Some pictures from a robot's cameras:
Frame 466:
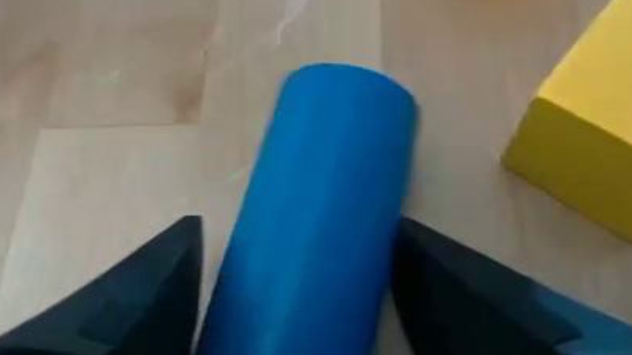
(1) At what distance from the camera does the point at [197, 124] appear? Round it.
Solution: About 0.13 m.
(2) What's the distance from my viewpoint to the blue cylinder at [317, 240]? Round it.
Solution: About 0.09 m.
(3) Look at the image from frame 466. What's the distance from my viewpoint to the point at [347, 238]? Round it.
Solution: About 0.09 m.
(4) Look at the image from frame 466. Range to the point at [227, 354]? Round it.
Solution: About 0.08 m.
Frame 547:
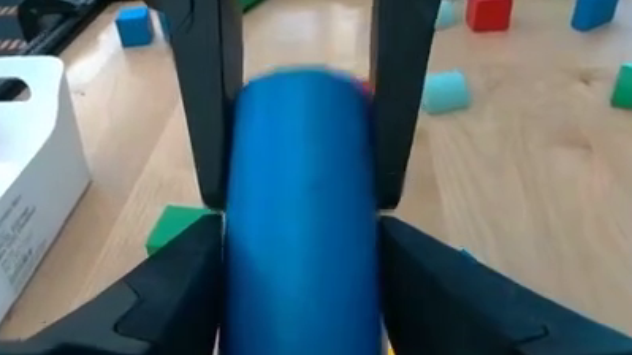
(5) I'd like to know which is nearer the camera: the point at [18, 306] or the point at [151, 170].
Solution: The point at [18, 306].
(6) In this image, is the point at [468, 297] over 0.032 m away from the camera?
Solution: Yep.
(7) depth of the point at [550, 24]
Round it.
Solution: About 0.47 m.
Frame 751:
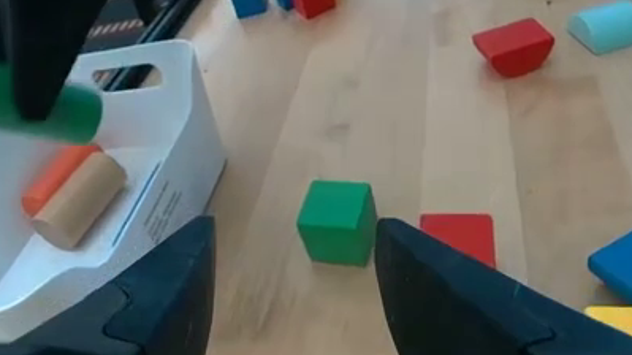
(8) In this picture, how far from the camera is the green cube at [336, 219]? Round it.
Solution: About 0.24 m.
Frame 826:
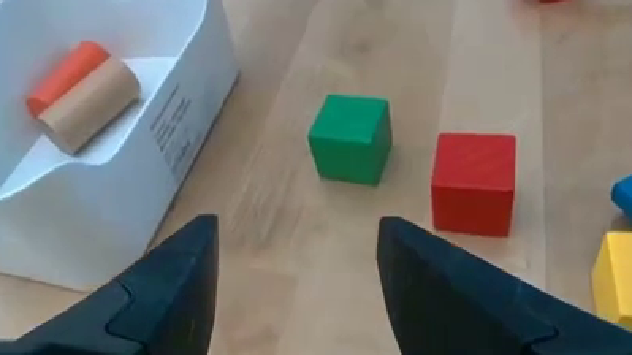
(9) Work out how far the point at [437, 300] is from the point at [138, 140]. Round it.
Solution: About 0.18 m.
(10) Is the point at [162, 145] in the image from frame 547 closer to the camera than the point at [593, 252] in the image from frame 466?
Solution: Nope.
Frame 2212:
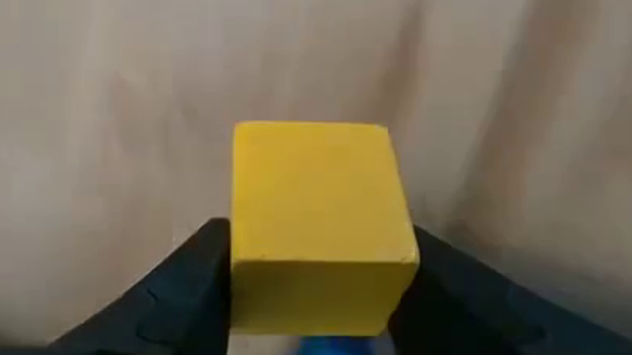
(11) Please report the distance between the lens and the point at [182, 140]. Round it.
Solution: About 0.24 m.
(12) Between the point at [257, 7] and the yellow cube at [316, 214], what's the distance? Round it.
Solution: About 0.16 m.
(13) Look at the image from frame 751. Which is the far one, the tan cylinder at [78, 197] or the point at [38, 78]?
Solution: The tan cylinder at [78, 197].
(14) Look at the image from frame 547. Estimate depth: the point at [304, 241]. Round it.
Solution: About 0.09 m.
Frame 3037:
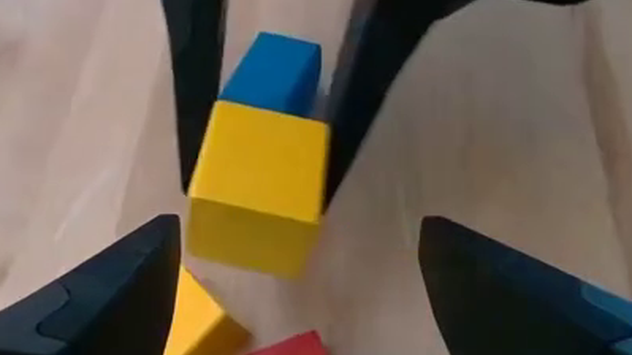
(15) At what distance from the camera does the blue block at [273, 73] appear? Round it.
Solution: About 0.21 m.
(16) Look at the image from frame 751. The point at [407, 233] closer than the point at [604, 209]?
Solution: Yep.
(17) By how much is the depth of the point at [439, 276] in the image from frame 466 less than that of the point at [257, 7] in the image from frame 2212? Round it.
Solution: 0.14 m.
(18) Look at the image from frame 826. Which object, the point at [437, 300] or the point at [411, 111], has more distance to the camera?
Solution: The point at [411, 111].
